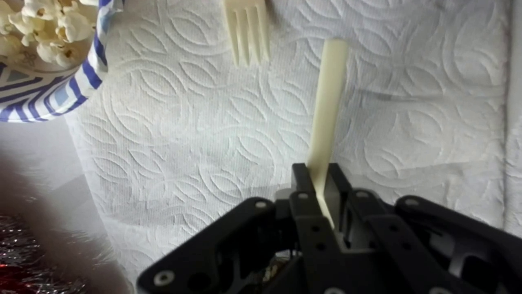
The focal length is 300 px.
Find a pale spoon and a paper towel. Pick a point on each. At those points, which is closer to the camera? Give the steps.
Pale spoon: pixel (327, 98), depth ≈ 14.6 cm
Paper towel: pixel (195, 147), depth ≈ 20.4 cm
Depths: 14.6 < 20.4
Closer: pale spoon
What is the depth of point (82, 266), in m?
0.25
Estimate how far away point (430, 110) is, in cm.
17.9
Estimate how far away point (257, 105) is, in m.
0.19
